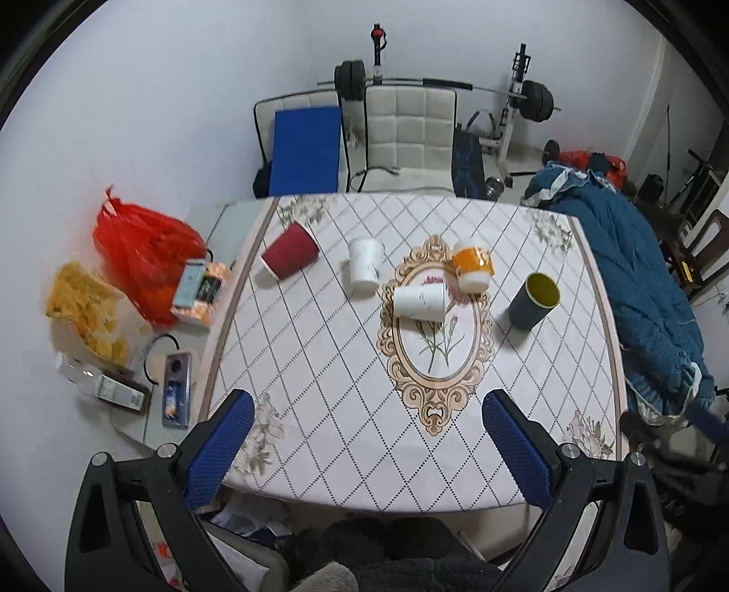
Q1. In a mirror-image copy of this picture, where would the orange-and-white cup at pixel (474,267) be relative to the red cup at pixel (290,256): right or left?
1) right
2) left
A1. 2) left

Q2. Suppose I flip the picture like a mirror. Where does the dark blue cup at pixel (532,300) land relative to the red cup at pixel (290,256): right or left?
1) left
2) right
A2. 1) left

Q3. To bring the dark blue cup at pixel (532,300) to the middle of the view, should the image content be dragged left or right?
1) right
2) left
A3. 2) left

